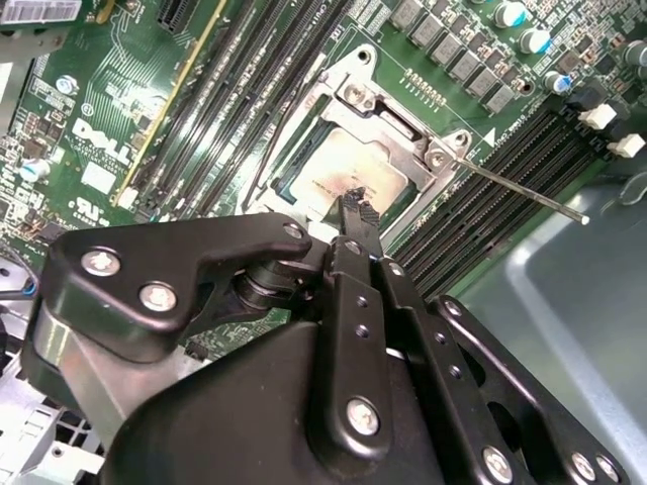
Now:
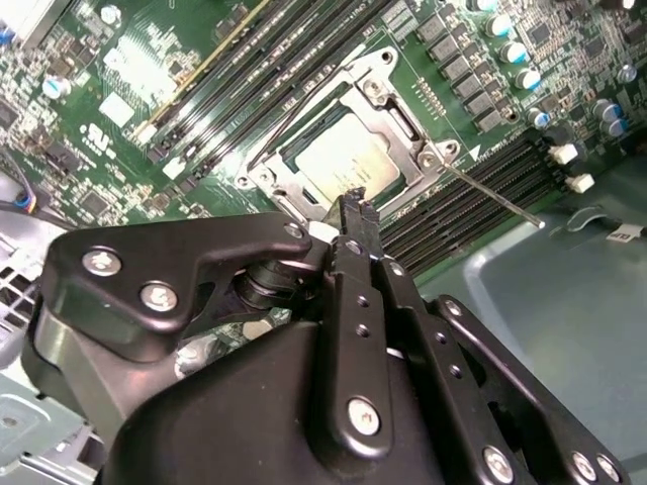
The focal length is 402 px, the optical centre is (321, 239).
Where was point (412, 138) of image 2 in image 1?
[414, 139]
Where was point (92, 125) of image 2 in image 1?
[79, 199]
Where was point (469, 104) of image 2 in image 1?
[471, 86]
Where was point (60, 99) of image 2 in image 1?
[42, 180]
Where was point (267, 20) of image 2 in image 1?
[224, 50]
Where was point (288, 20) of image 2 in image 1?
[245, 44]
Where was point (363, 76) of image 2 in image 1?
[342, 83]
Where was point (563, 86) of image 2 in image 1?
[581, 37]
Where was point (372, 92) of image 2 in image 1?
[355, 99]
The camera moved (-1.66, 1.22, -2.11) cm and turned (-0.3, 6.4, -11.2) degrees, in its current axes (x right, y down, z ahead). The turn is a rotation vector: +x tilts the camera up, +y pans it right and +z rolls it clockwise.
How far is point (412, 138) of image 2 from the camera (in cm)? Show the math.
In image 1: (414, 139)
Lens distortion: small
Corrected for the turn = (414, 139) rotated by (0.3, -6.4, 11.2) degrees = (385, 154)
Disparity in x = 385 - 412 = -27 px
Pixels from centre = 385 - 321 = 64 px
Depth = (focal length * move right - pixels from centre * move ahead) / disparity = (402 * (-1.66) - 64 * (-2.11)) / (-27) = (-667.32 - (-135.04)) / (-27) = -532.28 / (-27) = 19.7 cm
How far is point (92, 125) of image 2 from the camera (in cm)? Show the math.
In image 1: (79, 199)
Lens distortion: small
Corrected for the turn = (79, 199) rotated by (0.3, -6.4, 11.2) degrees = (27, 139)
Disparity in x = 27 - 92 = -65 px
Pixels from centre = 27 - 321 = -294 px
Depth = (focal length * move right - pixels from centre * move ahead) / disparity = (402 * (-1.66) - (-294) * (-2.11)) / (-65) = (-667.32 - 620.34) / (-65) = -1287.66 / (-65) = 19.8 cm
